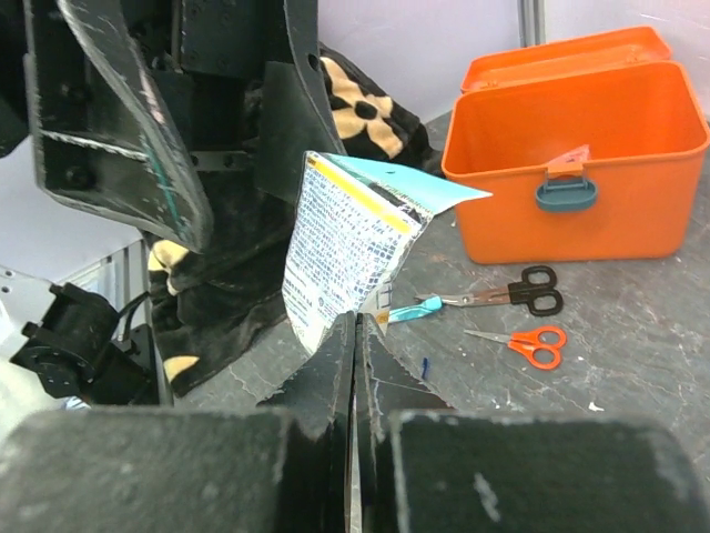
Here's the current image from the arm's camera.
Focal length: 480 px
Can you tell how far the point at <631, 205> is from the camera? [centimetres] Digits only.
40.5

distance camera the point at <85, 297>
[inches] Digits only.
18.8

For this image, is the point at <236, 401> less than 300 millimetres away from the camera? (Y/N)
N

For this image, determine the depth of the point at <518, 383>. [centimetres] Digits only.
41.4

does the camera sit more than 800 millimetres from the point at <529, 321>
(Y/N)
N

